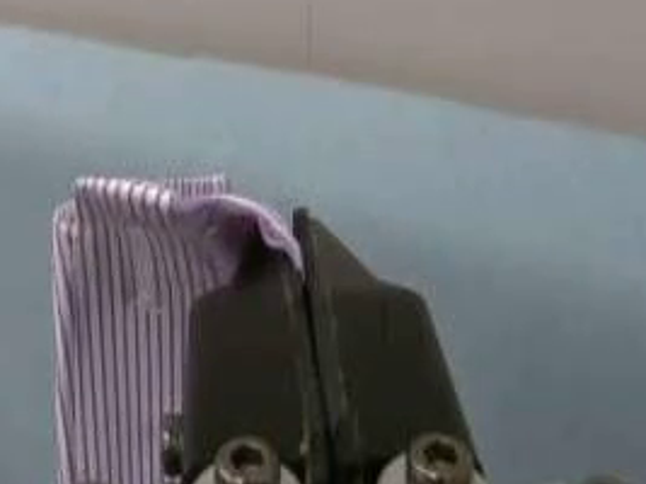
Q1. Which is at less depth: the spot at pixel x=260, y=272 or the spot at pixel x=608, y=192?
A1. The spot at pixel x=260, y=272

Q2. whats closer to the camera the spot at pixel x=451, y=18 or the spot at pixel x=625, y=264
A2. The spot at pixel x=625, y=264

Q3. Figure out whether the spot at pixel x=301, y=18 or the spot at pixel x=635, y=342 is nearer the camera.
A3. The spot at pixel x=635, y=342

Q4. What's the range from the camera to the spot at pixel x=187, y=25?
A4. 66.6 cm

